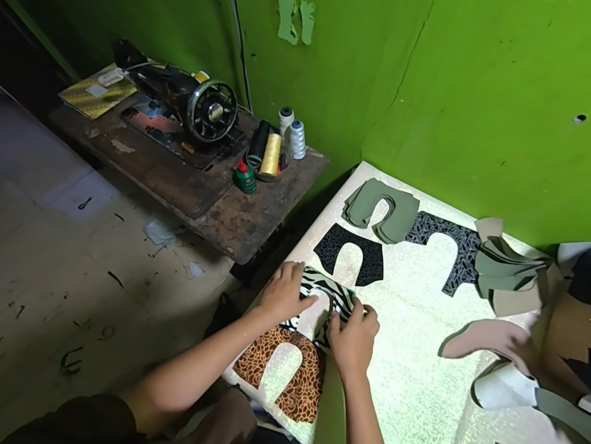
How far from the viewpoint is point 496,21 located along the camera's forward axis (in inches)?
13.93

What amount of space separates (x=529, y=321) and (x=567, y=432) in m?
0.179

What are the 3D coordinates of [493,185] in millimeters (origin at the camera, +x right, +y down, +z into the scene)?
(414, -77, 535)

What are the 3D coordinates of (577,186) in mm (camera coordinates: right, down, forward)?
(482, -60, 436)

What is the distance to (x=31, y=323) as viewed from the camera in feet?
3.957

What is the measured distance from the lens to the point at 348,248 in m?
0.603

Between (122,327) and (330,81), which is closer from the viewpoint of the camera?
(330,81)

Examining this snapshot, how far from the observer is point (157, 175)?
26.95 inches

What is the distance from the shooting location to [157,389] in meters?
0.321

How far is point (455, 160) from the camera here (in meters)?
0.548

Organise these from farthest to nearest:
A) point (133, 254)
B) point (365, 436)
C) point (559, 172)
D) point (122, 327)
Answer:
point (133, 254) → point (122, 327) → point (559, 172) → point (365, 436)

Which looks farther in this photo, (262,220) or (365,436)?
(262,220)

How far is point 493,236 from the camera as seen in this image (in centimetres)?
58.6

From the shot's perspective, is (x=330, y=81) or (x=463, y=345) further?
(x=330, y=81)

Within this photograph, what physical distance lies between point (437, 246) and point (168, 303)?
120.4 centimetres

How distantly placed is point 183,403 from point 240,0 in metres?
0.754

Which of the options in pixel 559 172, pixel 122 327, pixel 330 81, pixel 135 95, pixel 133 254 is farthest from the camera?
pixel 133 254

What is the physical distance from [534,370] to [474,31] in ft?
1.951

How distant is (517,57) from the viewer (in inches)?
14.58

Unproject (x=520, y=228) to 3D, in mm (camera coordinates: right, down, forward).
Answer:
(502, 15, 570)

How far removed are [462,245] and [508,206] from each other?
12.1 centimetres

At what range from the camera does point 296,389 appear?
0.480 m

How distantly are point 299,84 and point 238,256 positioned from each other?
1.520 ft
